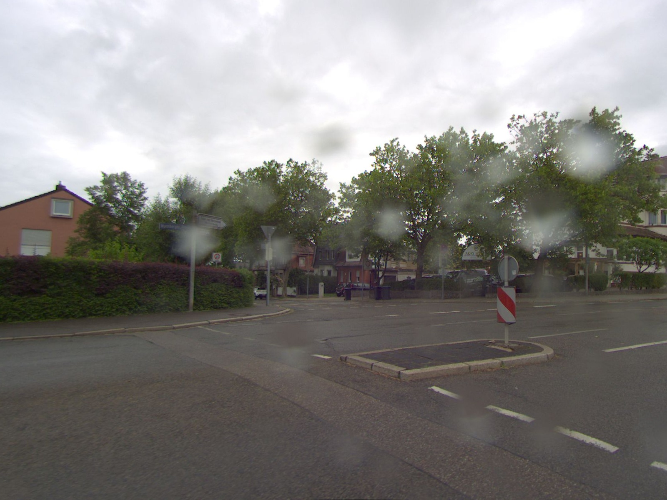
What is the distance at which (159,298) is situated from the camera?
46.9 feet

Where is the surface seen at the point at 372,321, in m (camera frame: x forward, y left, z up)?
(12.15, -1.17, -2.06)

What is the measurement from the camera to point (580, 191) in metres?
20.7

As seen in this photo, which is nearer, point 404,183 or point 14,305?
point 14,305

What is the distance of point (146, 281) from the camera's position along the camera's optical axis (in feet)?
46.0

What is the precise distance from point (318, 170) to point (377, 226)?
920 inches

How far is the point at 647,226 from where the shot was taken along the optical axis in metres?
39.7

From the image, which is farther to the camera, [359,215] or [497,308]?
[359,215]

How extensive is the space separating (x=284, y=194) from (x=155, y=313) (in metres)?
32.0

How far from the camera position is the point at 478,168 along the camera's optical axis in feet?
98.0

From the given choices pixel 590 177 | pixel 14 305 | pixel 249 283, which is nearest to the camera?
pixel 14 305

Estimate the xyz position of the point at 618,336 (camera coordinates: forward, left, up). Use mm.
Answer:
(8333, -6062, -1772)

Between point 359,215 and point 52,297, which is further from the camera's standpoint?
point 359,215

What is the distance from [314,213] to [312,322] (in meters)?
35.7

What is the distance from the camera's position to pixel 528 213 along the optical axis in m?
24.7

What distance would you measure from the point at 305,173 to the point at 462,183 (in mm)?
24624

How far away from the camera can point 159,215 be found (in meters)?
28.5

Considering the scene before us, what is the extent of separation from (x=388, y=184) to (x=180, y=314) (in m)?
18.0

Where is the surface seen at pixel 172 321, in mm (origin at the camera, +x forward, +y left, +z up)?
(12347, 4694, -2025)

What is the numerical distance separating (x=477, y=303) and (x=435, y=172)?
2384 cm

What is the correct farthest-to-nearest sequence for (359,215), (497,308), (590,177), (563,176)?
(359,215) > (563,176) > (590,177) > (497,308)

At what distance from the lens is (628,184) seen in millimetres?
23810

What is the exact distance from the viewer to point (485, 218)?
25561 mm
